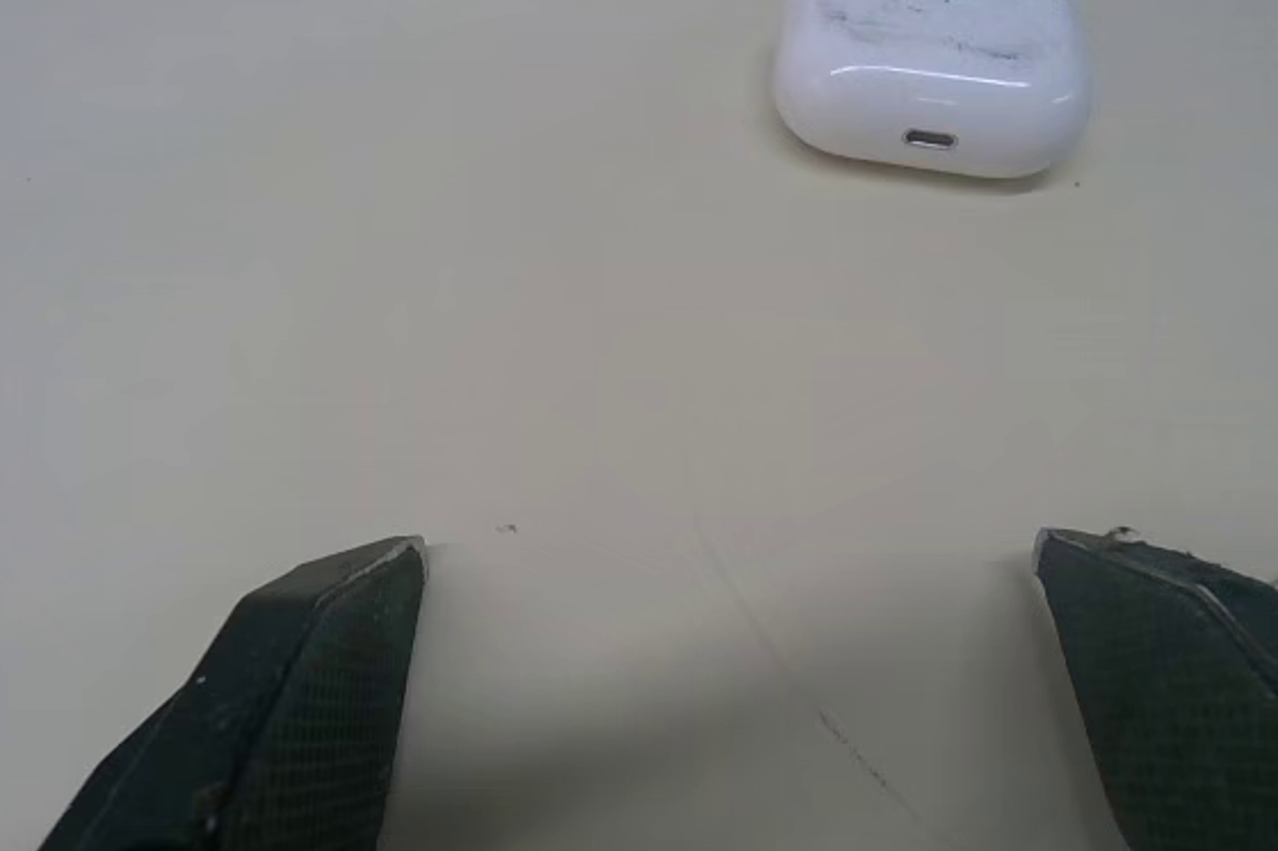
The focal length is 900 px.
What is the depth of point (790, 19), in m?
0.13
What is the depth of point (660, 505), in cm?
11.0
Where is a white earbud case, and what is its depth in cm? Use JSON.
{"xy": [918, 60], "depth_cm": 12.7}
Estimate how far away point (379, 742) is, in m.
0.08
